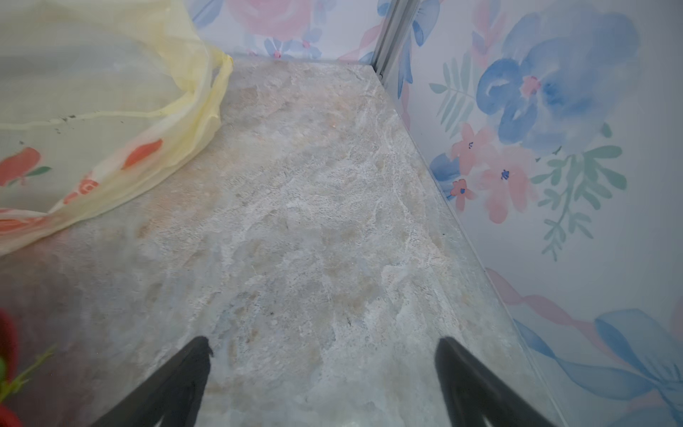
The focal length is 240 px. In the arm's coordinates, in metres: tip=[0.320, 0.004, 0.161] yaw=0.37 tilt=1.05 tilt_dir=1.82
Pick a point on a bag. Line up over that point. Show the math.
Bag: pixel (93, 110)
Where the gripper would land: (294, 366)
Error right in the picture ≈ -0.278 m
Error up in the picture ≈ 0.257 m
Picture right, in the arm's axes = (cos(yaw), sin(yaw)) = (cos(0.37), sin(0.37)) = (0.932, 0.362)
Picture up, in the arm's axes = (-sin(yaw), cos(yaw)) = (-0.362, 0.932)
Move = error right · picture right + error up · picture up = -0.278 · (0.932, 0.362) + 0.257 · (-0.362, 0.932) = (-0.352, 0.139) m
New position = tip + move = (0.320, 0.004) + (-0.352, 0.139) = (-0.032, 0.143) m
Length of the move = √((-0.352)² + 0.139²) = 0.378 m
Lined up to begin with (within 0.02 m)? 0.378 ≥ 0.02, so no
